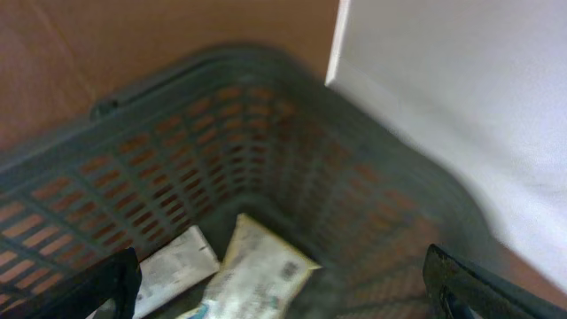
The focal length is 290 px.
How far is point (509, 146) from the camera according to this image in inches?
16.00

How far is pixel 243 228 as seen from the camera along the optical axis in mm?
401

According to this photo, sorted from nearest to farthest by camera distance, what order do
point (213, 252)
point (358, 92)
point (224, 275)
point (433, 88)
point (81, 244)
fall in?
point (81, 244), point (224, 275), point (213, 252), point (433, 88), point (358, 92)

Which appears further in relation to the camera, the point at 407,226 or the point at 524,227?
the point at 524,227

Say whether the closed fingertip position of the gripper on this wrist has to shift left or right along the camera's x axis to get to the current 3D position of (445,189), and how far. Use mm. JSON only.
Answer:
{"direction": "right", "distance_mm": 127}

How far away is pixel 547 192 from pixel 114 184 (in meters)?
0.547

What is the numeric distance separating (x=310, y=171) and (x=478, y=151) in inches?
11.52

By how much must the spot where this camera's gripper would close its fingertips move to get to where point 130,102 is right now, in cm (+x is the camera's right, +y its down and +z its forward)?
(-13.7, -8.6, 16.0)

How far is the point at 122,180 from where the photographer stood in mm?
292

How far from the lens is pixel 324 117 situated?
0.282m

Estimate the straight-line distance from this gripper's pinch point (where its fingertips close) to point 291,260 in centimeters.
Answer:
30.2

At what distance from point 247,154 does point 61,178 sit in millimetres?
214

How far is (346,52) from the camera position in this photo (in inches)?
22.31

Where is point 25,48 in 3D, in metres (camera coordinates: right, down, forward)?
(-0.222, -0.096, 0.244)

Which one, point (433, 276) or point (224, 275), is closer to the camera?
point (433, 276)

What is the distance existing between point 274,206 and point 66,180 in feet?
0.927

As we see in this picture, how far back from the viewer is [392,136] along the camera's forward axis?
0.801 feet

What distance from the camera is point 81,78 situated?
28.7 centimetres

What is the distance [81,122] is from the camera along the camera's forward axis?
0.790 ft

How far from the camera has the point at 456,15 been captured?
0.381 m

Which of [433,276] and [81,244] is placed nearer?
[433,276]

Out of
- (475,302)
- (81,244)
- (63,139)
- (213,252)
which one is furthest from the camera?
(213,252)

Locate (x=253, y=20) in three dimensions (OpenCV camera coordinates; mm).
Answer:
(-43, -191, 392)

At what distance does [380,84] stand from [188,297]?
47.7 centimetres

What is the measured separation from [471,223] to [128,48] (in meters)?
0.355

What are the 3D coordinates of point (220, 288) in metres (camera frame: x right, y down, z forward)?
(-0.080, 0.158, 0.354)

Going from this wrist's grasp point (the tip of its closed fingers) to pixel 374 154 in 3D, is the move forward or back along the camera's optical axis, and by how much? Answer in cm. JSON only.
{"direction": "forward", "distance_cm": 16.4}
